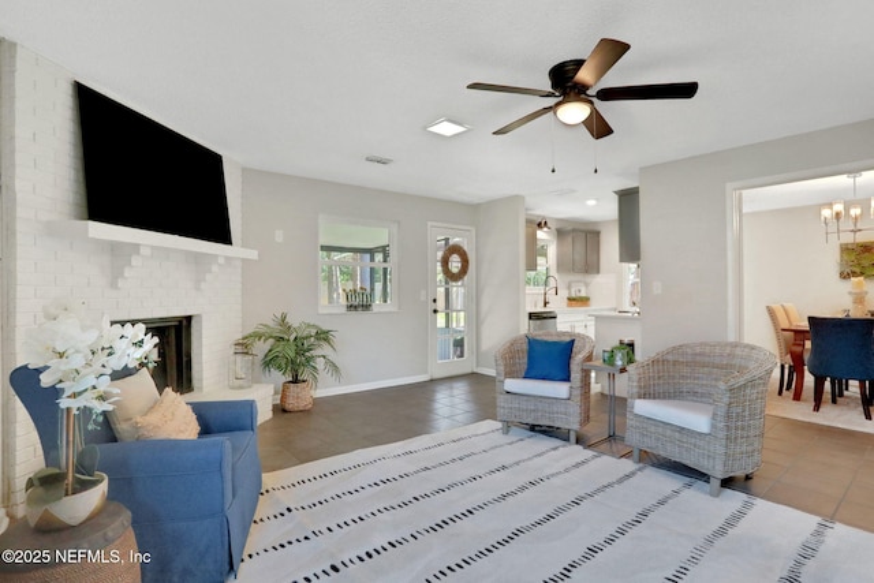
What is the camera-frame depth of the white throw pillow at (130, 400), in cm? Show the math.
Edge pixels: (133, 373), (133, 440)
Real size parallel to the image plane ≈ 31.1 cm
Size in pixels = 440 − 373 = 67 px
Focal length ≈ 440 px
Depth = focal length × real size ÷ size in pixels = 440 × 31.1 ÷ 67 = 204.2 cm
